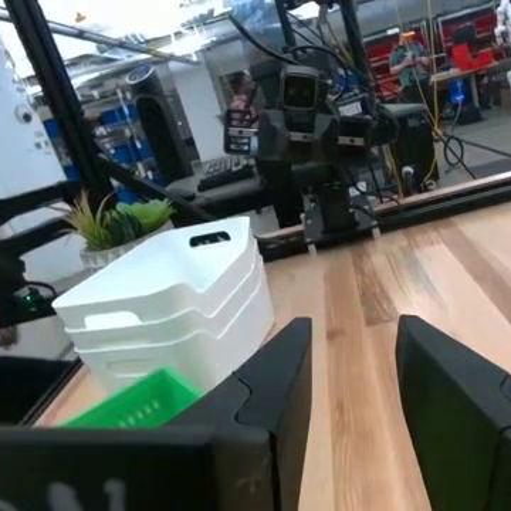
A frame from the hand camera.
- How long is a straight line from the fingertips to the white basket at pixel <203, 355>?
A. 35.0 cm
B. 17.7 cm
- A
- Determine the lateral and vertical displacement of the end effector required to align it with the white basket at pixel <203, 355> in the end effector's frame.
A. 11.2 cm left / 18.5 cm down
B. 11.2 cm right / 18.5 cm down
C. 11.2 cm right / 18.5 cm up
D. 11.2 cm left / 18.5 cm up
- A
